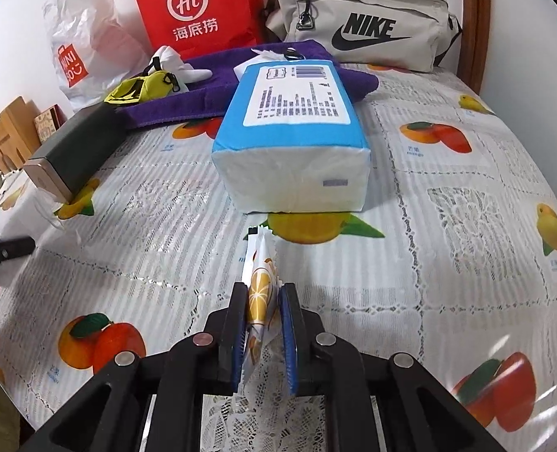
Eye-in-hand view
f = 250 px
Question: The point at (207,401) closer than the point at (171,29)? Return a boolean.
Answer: True

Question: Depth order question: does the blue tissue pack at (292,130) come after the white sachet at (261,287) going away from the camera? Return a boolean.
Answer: True

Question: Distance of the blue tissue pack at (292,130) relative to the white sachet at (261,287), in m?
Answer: 0.08

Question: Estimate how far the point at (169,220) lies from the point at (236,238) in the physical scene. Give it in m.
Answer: 0.06

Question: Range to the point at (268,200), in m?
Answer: 0.16

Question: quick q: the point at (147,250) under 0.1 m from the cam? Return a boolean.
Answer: False

